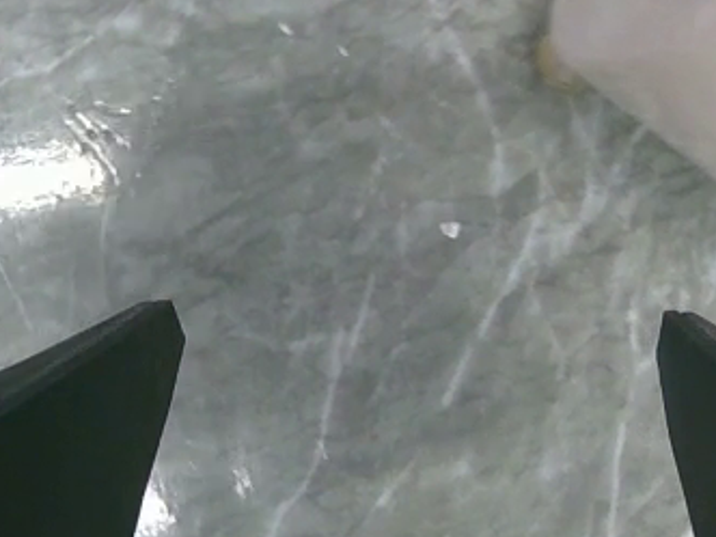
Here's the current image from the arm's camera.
* **nearer item, the spot at 113,492 vs the spot at 410,147:** The spot at 113,492
* **nearest pick (the spot at 531,315, the spot at 57,119):** The spot at 57,119
* **the spot at 404,348 rearward offset from the spot at 160,320:** 165 millimeters
* **3D distance between the spot at 404,348 and the spot at 160,320:** 174 millimeters
* **the spot at 712,305 depth (from camera):** 344 millimeters
* **Euclidean distance the spot at 531,315 to the spot at 410,147:** 81 millimeters
